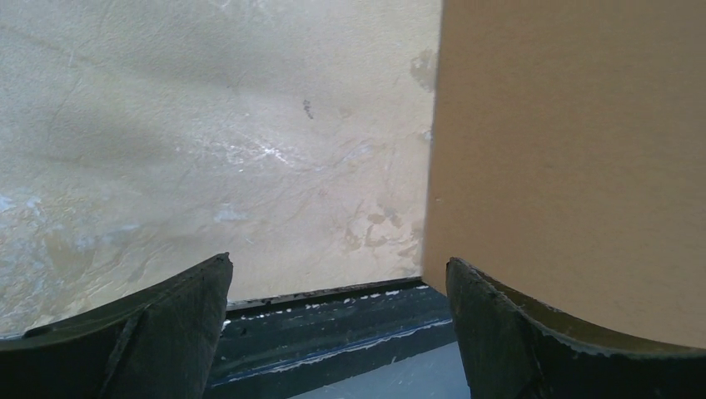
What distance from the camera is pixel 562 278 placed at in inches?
9.68

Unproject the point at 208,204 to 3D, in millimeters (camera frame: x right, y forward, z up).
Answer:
(-86, 204, -1)

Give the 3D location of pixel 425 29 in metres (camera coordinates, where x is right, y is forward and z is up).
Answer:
(0.044, 0.230, 0.112)

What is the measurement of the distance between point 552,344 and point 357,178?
0.653ft

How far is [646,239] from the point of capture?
19.1cm

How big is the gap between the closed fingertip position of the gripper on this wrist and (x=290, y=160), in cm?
9.4

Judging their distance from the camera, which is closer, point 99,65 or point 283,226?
point 99,65

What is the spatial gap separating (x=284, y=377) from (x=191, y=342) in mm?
242

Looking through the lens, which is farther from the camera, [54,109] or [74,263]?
[74,263]

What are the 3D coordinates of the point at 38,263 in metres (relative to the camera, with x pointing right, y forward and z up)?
(-0.154, 0.170, -0.029)

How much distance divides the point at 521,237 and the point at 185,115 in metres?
0.229

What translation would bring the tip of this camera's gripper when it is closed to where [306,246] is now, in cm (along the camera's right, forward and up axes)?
(-3.0, 11.3, -0.8)

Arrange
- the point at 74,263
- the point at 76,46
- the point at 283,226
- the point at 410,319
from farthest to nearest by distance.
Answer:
the point at 410,319 → the point at 283,226 → the point at 74,263 → the point at 76,46

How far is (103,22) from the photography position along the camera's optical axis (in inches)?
5.63

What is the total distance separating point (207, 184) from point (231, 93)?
2.04 inches

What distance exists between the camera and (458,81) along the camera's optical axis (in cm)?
24.4

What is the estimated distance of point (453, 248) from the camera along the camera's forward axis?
0.310 m

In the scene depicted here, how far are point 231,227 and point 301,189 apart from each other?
50 mm

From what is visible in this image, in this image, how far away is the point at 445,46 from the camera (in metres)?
0.241

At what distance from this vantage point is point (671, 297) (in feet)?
0.646

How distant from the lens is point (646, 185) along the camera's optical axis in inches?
7.06

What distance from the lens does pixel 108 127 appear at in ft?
0.526

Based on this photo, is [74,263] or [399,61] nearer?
[74,263]

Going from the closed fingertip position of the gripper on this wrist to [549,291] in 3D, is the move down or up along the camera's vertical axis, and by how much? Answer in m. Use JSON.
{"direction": "down", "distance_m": 0.040}

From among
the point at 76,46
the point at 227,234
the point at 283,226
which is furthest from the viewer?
the point at 283,226

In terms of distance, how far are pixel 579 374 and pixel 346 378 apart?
36.2cm

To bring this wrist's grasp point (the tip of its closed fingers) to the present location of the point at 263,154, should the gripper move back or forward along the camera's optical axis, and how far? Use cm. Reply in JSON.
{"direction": "forward", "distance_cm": 6.0}
